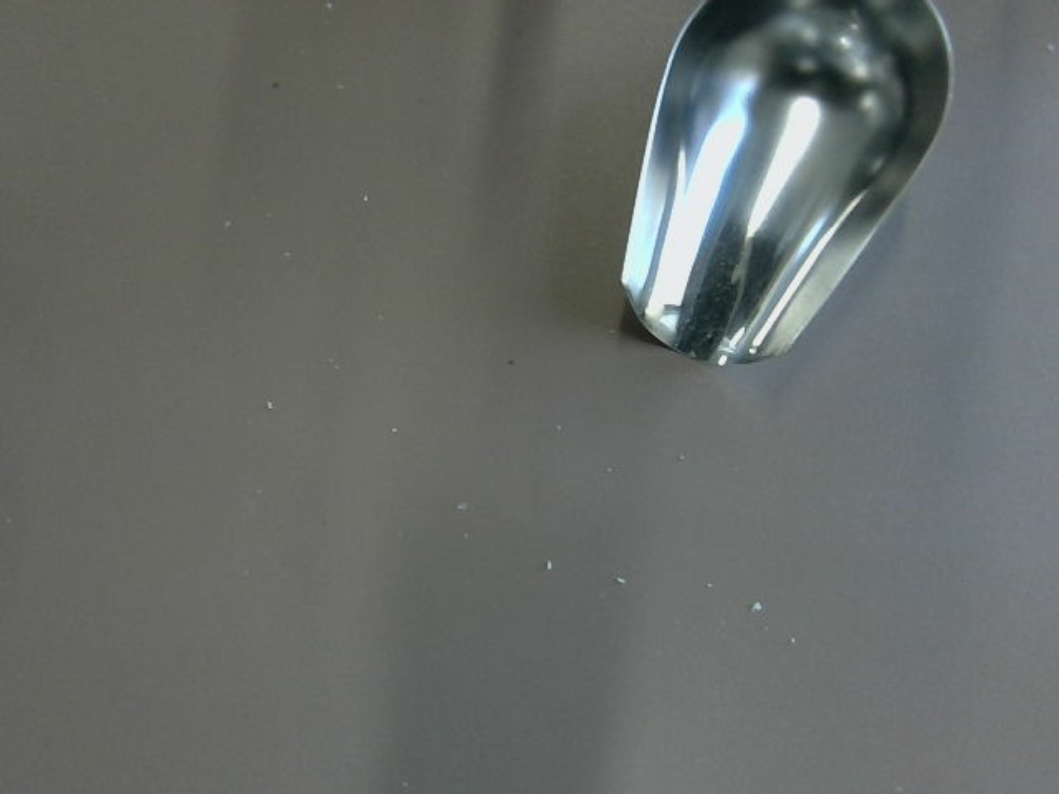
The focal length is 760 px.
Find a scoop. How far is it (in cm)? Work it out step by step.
Position in the image: (788, 164)
Edge pixels: (647, 143), (896, 199)
Size in pixels = sqrt((896 - 647)^2 + (199 - 143)^2) = 255 px
Real size ≈ 9.0 cm
Distance = focal length * real size / size in pixels = 760 * 9.0 / 255 = 26.8 cm
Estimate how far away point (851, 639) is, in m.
0.284
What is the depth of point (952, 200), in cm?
29.1
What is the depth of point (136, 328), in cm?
34.3
